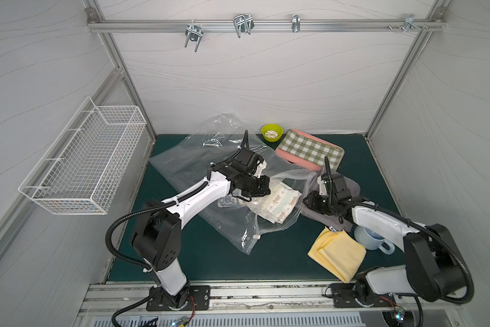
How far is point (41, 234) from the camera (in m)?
0.602
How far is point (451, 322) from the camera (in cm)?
71.8
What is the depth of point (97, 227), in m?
0.820
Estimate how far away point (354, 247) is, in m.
0.853
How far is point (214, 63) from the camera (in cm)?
95.7
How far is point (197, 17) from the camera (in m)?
0.812
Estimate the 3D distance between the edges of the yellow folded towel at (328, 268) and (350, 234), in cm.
16.0
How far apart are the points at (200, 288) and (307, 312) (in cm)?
36.1
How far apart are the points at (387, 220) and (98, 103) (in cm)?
94.8
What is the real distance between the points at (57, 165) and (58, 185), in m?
0.055
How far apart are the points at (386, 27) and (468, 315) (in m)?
0.991
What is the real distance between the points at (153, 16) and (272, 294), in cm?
105.8
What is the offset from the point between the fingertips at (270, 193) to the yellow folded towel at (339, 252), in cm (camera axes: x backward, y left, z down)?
0.9, -25.7, 21.7
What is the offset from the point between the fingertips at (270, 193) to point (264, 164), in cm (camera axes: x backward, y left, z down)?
2.0, 2.3, -11.0
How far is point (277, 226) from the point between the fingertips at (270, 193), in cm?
15.3
